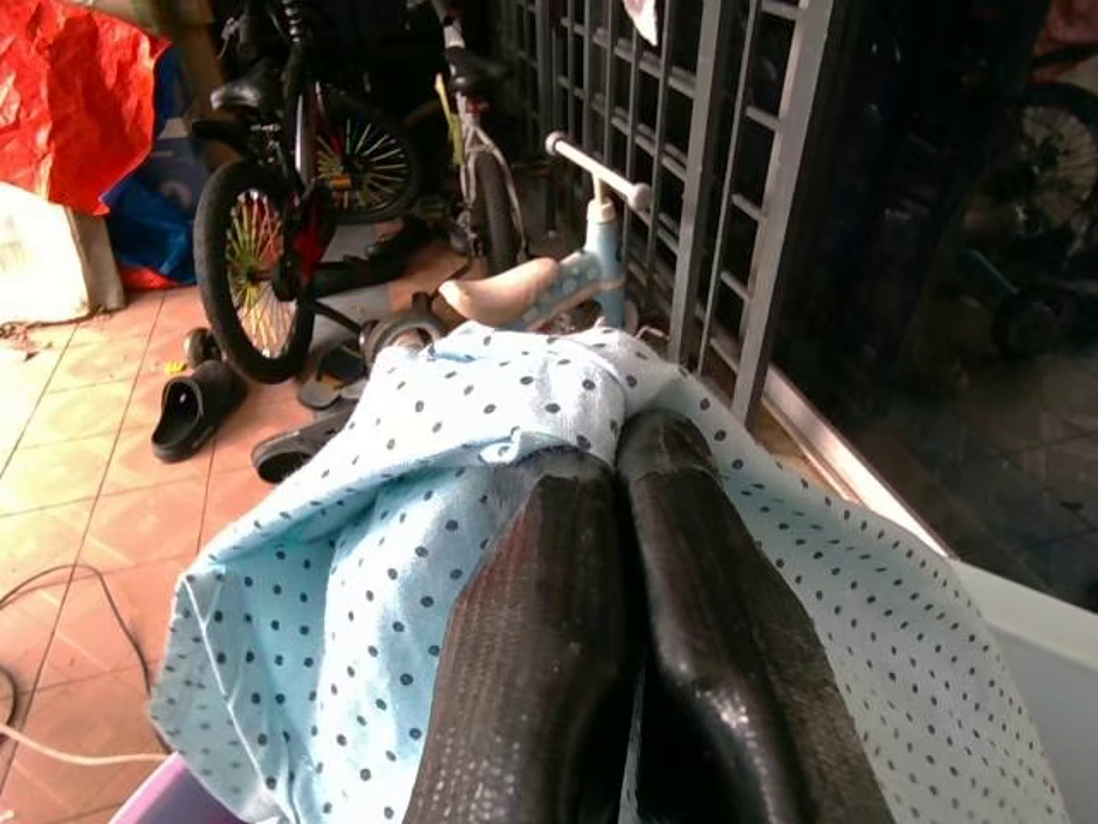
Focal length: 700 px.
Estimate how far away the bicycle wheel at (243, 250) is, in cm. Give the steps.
Actual size ~ 41.2 cm
Edge pixels: (224, 165), (274, 382)
Size in the image = sqrt((274 - 224)**2 + (382 - 165)**2) = 223 px
Depth = focal length * actual size / size in the image = 700 * 41.2 / 223 = 129.3 cm
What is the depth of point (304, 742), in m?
0.13
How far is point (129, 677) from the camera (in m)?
0.97
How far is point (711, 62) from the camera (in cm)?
101.6
